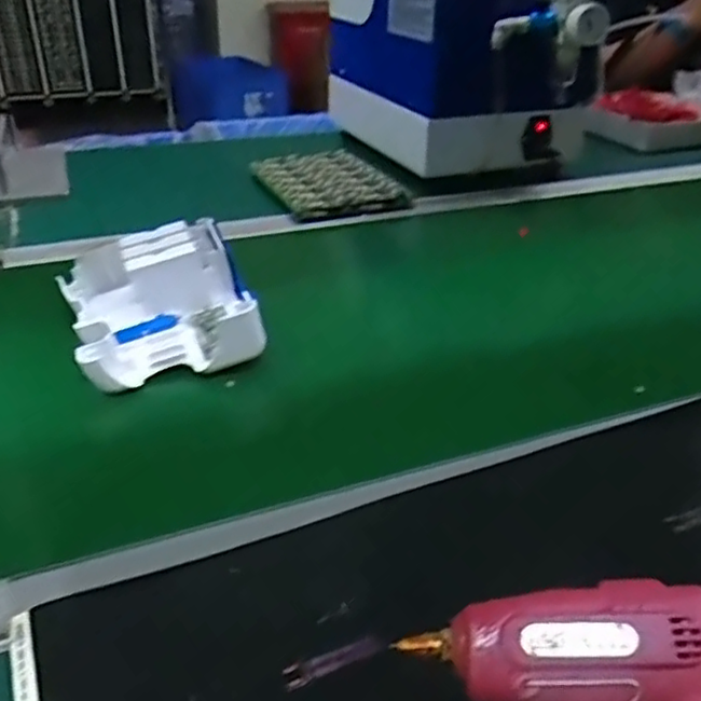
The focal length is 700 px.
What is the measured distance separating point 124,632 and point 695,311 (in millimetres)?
1309

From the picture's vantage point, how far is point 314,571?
62.9cm

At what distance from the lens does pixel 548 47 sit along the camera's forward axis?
812 mm

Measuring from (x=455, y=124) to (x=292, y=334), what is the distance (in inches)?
17.75

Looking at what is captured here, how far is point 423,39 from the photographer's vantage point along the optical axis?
819mm

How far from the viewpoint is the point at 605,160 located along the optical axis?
1.082 meters

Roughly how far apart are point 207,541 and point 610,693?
231mm

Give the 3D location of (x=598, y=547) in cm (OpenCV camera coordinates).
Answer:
(20.9, 16.6, 59.3)

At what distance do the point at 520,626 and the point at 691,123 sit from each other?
3.204 ft

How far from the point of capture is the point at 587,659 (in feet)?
0.838

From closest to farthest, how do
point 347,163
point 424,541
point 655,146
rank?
point 424,541 < point 347,163 < point 655,146

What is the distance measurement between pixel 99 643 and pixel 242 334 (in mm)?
254

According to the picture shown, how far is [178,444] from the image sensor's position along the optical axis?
56.0cm

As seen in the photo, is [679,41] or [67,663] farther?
[679,41]

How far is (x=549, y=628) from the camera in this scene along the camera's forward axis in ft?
0.867

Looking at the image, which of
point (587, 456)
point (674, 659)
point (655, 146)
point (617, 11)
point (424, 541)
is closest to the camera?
point (674, 659)

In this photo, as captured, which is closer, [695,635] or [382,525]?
[695,635]

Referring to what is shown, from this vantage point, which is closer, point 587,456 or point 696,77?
point 587,456

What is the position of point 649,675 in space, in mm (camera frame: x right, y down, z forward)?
(107, 117, 252)

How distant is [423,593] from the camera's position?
63.3 cm

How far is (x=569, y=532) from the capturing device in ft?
1.970

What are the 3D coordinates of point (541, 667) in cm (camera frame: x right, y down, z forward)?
(7.0, 11.6, 25.7)

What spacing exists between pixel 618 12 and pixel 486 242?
0.530 m
